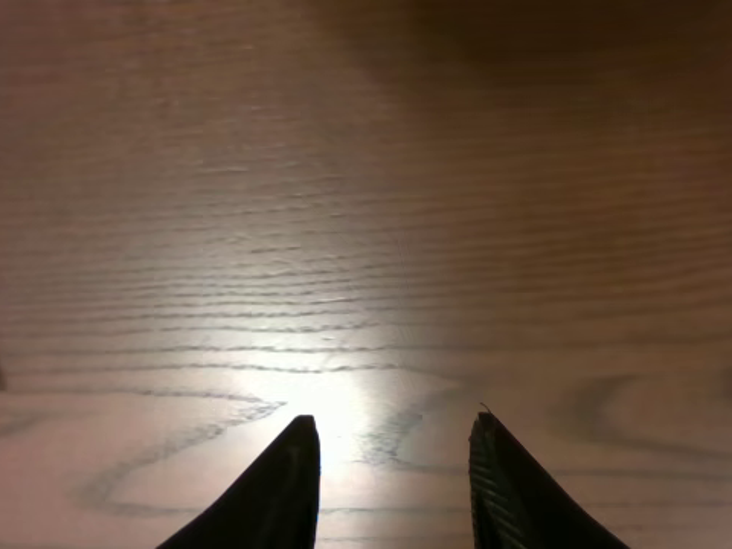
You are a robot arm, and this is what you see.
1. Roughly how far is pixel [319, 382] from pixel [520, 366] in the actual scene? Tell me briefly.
Just about 9.2 centimetres.
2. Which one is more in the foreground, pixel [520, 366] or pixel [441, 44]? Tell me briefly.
Pixel [441, 44] is nearer.
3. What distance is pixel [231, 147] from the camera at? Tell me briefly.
Roughly 19.4 centimetres.
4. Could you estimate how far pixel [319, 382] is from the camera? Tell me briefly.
About 22.4 centimetres from the camera.
